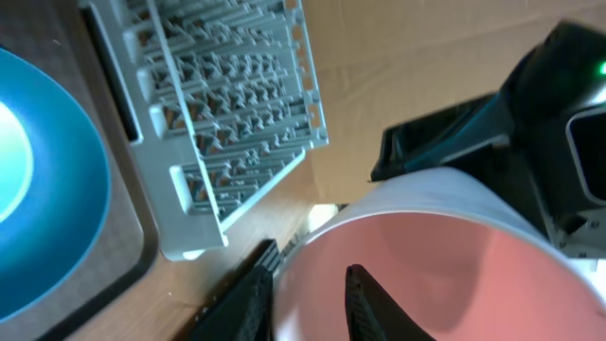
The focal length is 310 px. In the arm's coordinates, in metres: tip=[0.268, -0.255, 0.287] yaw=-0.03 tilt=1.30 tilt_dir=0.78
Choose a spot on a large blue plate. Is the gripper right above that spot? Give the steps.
Large blue plate: at (55, 183)
Spot straight below the gripper: left of the picture
Error right in the picture ≈ 0.077 m
Error up in the picture ≈ 0.079 m
Picture right, in the arm's axes = (cos(yaw), sin(yaw)) = (cos(-0.03), sin(-0.03)) = (1.000, -0.030)
Picture up, in the arm's axes = (-sin(yaw), cos(yaw)) = (0.030, 1.000)
Move = error right × picture right + error up × picture up = 0.077 × (1.000, -0.030) + 0.079 × (0.030, 1.000) = (0.079, 0.077) m
New position = tip + move = (0.268, -0.255) + (0.079, 0.077) = (0.347, -0.178) m
Distance to move = √(0.079² + 0.077²) = 0.110 m
Lined up (within 0.02 m)? 0.110 ≥ 0.02, so no
